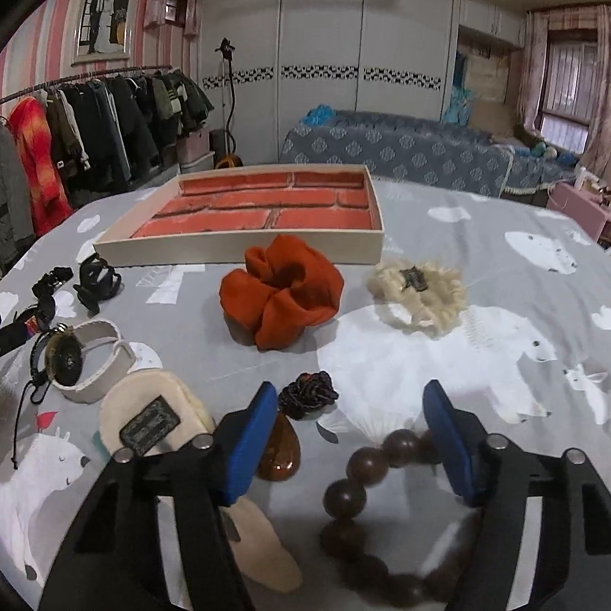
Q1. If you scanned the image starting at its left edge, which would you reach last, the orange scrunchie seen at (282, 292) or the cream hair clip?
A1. the orange scrunchie

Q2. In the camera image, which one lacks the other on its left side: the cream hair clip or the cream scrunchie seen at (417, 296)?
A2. the cream hair clip

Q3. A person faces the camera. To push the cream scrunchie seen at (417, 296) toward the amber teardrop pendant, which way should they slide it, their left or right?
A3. right

